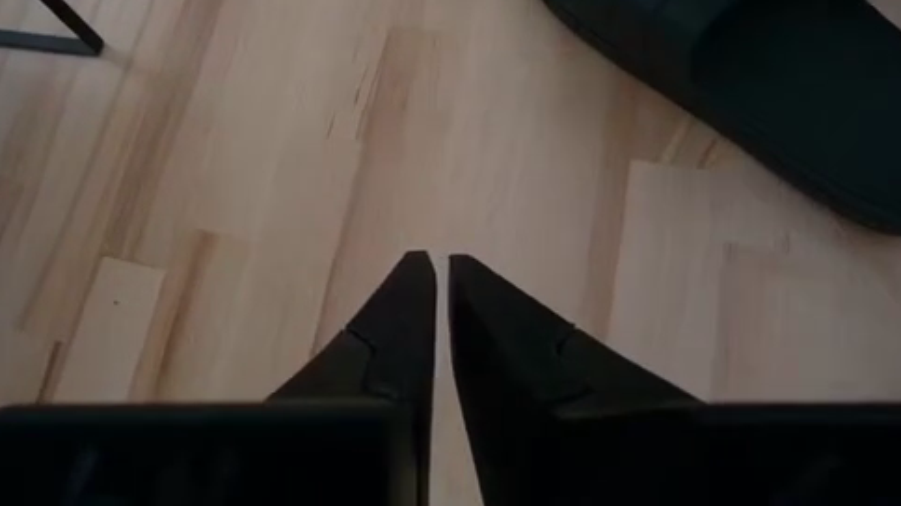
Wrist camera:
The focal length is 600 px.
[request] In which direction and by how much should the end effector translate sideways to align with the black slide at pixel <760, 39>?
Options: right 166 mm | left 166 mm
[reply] right 166 mm
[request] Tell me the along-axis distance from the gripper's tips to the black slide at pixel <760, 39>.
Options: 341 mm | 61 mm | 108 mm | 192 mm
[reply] 192 mm
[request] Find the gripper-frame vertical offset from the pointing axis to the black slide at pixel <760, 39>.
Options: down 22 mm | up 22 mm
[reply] up 22 mm
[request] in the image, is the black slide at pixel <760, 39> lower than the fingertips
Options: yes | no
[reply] no
